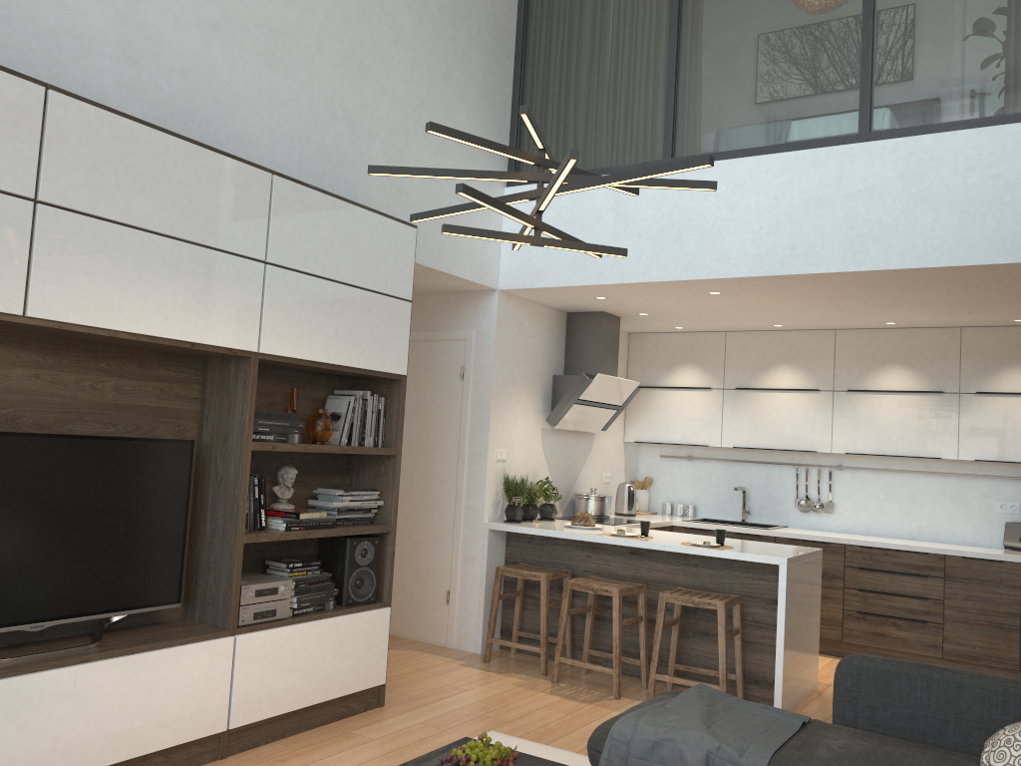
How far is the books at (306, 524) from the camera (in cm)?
416.2
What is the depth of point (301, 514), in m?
4.172
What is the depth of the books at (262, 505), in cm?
397.6
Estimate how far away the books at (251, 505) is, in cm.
392.5
